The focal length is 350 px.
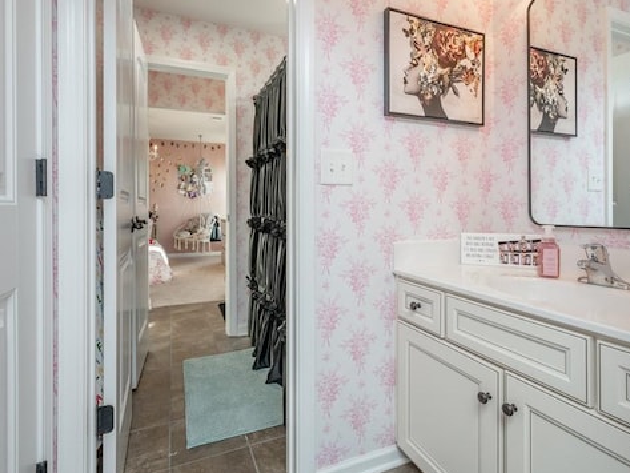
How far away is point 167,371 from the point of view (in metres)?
2.33

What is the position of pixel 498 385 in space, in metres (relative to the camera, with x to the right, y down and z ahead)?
(0.52, 0.42, 0.99)

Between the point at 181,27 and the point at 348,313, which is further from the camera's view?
the point at 181,27

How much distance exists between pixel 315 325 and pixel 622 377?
86 centimetres

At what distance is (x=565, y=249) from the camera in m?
1.30

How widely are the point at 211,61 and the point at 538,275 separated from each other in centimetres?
281

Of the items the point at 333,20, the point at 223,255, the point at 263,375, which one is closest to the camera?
the point at 333,20

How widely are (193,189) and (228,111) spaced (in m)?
4.82

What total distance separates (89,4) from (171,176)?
21.6 ft

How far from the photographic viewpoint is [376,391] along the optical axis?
1.41m

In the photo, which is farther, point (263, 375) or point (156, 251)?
point (156, 251)

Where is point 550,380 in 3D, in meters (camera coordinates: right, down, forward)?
(0.58, 0.35, 0.85)

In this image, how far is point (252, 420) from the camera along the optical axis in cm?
180

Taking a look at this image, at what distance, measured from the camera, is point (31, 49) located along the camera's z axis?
2.83 ft

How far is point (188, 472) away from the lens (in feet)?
4.80

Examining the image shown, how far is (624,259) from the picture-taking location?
1135 millimetres

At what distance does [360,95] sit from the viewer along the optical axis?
1.30 meters

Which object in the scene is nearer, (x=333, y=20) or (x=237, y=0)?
(x=333, y=20)

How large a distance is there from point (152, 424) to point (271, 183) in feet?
4.49

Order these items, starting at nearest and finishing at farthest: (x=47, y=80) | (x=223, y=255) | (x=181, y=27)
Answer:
1. (x=47, y=80)
2. (x=181, y=27)
3. (x=223, y=255)

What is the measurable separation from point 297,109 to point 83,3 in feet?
2.19

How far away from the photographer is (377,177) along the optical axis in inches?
53.1

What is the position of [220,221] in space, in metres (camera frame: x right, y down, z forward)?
(-1.95, -0.33, 7.38)
